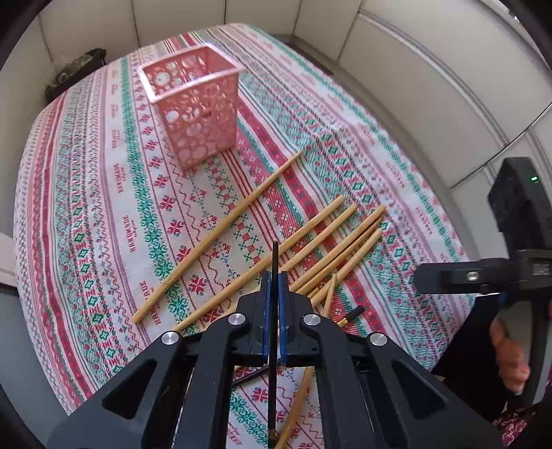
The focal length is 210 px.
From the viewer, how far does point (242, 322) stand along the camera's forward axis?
2.84 inches

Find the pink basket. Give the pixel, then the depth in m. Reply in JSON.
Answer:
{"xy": [193, 111], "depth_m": 0.159}

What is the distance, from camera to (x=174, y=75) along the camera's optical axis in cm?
15.9

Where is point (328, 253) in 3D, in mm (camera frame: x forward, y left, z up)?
(198, -51, -26)

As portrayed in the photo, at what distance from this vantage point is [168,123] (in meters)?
0.154

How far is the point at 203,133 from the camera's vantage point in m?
0.189

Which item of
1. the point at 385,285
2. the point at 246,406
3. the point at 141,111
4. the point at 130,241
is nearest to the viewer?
the point at 246,406

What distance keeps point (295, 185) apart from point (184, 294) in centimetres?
15.3

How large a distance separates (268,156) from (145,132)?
0.167 metres

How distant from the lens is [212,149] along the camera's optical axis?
8.32 inches

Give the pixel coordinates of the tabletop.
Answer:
[86, 207]

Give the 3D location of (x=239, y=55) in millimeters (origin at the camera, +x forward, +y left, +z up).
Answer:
(303, 68, 322)

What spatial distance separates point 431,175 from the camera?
653 mm

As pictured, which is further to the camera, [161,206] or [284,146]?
[284,146]

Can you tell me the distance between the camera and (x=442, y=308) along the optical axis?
19.6cm

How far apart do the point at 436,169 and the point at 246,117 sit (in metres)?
0.748

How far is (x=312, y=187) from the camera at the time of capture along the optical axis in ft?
0.736

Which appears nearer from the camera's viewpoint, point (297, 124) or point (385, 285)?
point (385, 285)

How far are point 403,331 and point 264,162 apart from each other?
24.4cm

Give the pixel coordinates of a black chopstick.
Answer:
[275,263]
